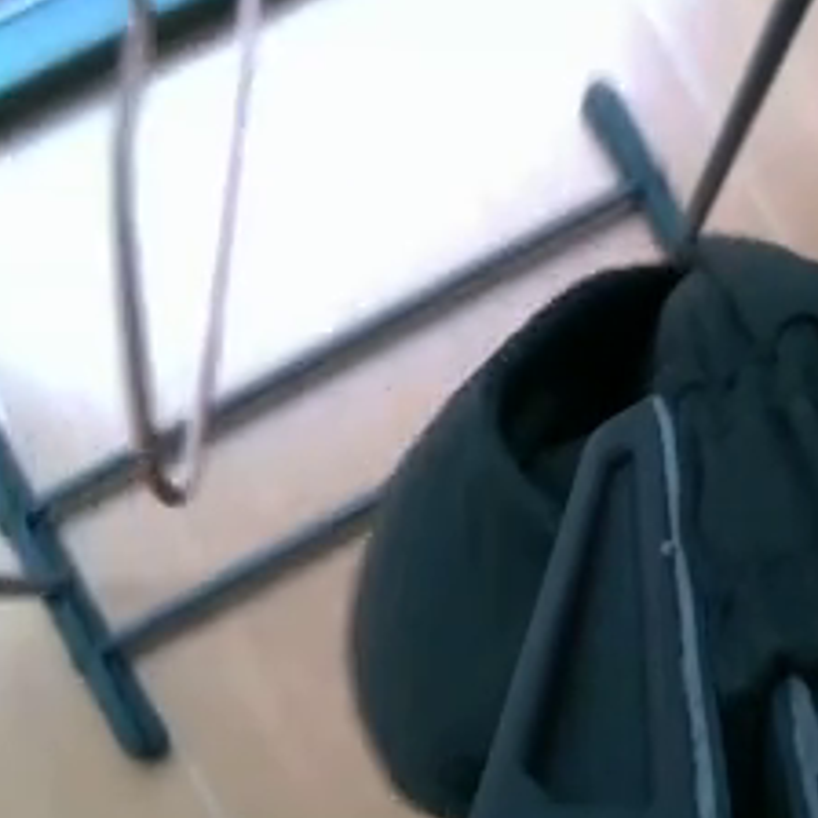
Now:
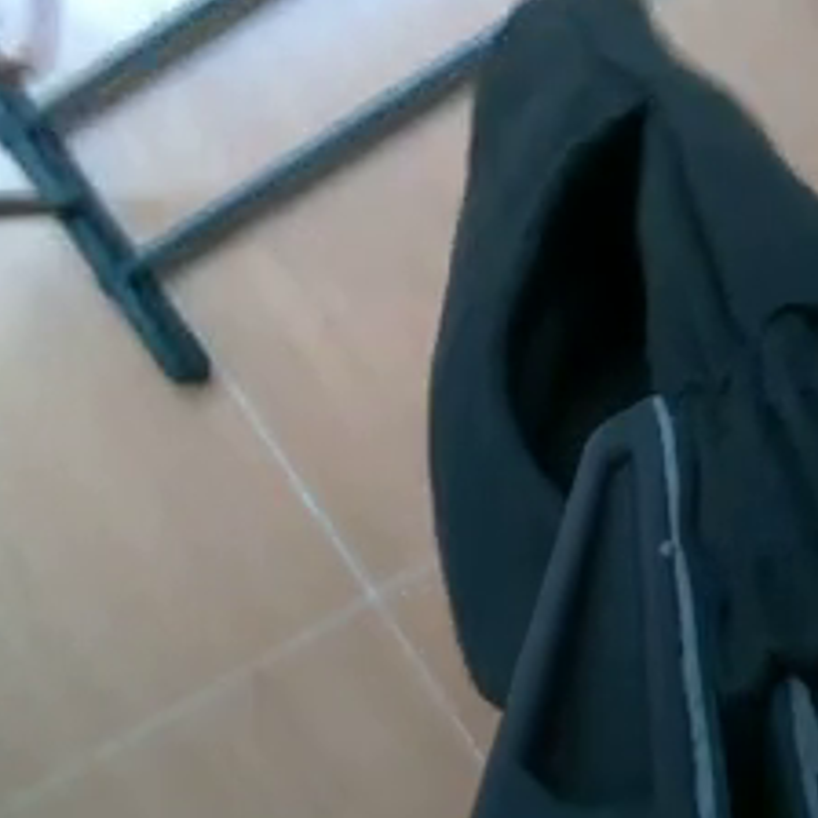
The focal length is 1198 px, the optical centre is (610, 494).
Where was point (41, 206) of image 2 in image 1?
[30, 587]
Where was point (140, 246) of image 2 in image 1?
[116, 627]
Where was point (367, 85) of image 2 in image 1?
[345, 488]
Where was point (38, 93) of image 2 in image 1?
[42, 487]
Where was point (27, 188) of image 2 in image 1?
[18, 570]
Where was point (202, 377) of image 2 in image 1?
[160, 755]
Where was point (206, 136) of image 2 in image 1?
[193, 529]
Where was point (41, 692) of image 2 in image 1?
out of view
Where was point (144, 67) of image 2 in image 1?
[143, 467]
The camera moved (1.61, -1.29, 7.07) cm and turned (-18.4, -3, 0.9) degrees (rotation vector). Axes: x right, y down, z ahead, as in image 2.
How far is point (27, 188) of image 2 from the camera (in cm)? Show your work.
In image 1: (18, 570)
Lens distortion: small
With the camera's turn undone = (18, 570) rotated by (18.4, 3, -0.9) degrees = (76, 190)
Disparity in x = 76 - 27 = 49 px
Pixels from centre = 76 - 610 = -534 px
Depth = (focal length × move right - pixels from centre × move ahead) / disparity = (1198 × 1.61 - (-534) × 7.07) / 49 = (1928.78 - (-3775.38)) / 49 = 5704.16 / 49 = 116.4 cm
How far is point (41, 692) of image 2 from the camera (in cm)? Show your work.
In image 1: out of view, so can't triangulate
Depth by eye ≈ 127.7 cm
